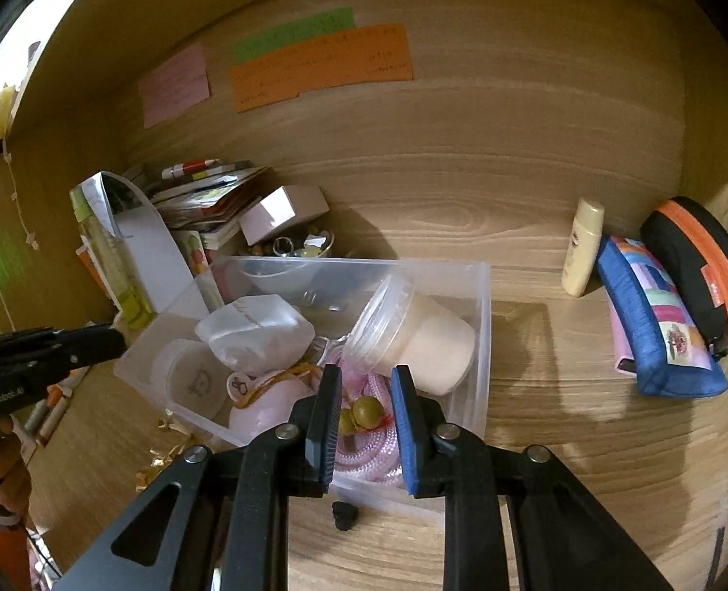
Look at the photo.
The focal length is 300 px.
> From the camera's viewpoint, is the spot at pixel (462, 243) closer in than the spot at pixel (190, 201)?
nope
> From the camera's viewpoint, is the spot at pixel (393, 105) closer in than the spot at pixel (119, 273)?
yep
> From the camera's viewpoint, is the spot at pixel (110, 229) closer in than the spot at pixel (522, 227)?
yep
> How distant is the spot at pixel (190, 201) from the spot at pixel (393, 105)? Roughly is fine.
22 cm
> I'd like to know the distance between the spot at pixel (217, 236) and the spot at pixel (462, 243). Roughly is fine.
26 cm
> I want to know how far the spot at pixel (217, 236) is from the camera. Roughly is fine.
27 cm
